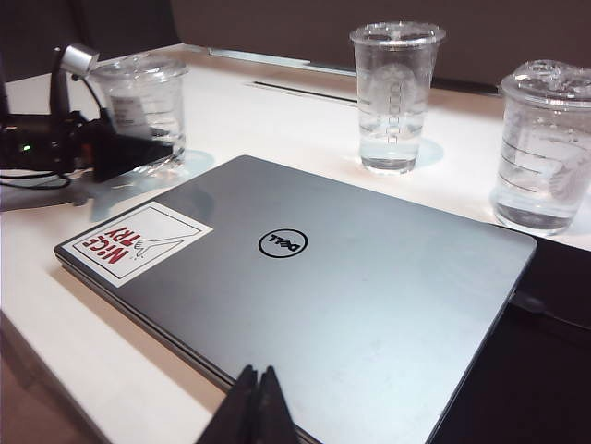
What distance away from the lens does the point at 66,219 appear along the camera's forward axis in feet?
1.412

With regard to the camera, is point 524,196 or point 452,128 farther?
point 452,128

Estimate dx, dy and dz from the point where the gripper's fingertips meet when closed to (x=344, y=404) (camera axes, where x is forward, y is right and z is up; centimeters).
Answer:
(12.1, 3.2, -5.7)

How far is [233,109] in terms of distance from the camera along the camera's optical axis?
710 mm

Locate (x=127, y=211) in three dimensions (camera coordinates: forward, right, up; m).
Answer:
(0.395, -0.162, 0.009)

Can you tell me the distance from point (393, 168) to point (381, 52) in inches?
5.04

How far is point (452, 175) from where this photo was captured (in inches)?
18.50

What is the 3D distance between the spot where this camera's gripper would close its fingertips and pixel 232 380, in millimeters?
151

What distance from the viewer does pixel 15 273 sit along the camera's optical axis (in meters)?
0.360

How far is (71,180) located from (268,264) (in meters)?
0.325

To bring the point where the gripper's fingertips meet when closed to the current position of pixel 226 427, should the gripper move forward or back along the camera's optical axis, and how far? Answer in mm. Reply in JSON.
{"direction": "back", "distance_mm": 18}

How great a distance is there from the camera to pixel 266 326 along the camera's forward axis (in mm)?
264

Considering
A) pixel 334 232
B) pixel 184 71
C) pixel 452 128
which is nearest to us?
pixel 334 232

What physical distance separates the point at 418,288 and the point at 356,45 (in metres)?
0.259

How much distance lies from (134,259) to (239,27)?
804mm

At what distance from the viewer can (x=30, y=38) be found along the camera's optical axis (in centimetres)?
116.7

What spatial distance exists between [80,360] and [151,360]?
0.048m

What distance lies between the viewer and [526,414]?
0.737ft

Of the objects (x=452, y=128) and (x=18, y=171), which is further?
(x=452, y=128)

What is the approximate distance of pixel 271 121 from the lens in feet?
2.135

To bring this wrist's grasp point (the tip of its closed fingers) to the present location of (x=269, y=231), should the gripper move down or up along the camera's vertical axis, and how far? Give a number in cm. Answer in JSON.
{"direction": "up", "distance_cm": 2.8}

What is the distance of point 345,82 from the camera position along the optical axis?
2.664 feet

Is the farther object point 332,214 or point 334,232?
point 332,214

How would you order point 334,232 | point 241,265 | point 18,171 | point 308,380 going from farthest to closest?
point 18,171 → point 334,232 → point 241,265 → point 308,380

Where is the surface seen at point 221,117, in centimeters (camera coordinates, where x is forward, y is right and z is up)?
(68.1, -12.9, 16.8)

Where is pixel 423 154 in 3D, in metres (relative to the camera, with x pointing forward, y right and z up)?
(0.519, 0.151, 0.081)

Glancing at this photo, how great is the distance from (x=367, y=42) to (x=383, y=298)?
10.09 inches
